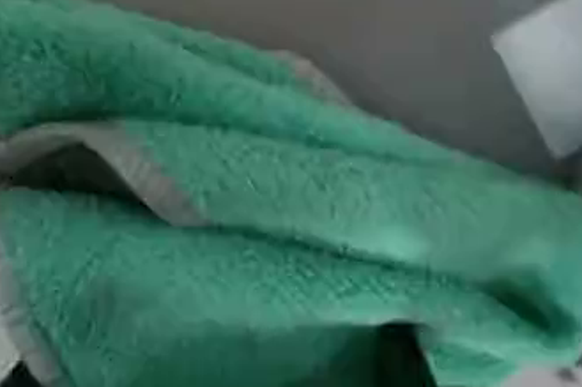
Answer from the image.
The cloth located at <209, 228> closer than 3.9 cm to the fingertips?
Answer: no
